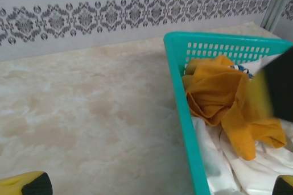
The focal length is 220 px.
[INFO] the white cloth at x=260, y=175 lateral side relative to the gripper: Right.
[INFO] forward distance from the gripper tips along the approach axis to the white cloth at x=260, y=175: 13.3 cm.
